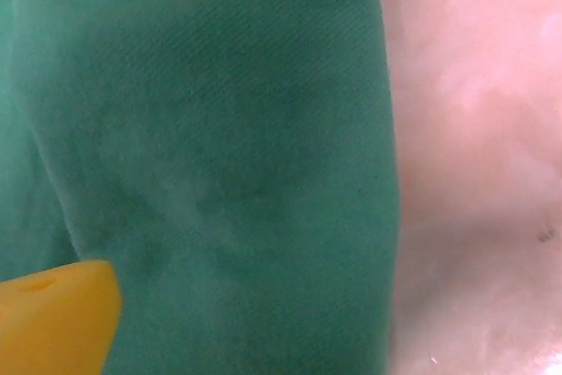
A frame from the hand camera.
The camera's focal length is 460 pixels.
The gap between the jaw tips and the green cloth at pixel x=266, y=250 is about 3.3 centimeters.
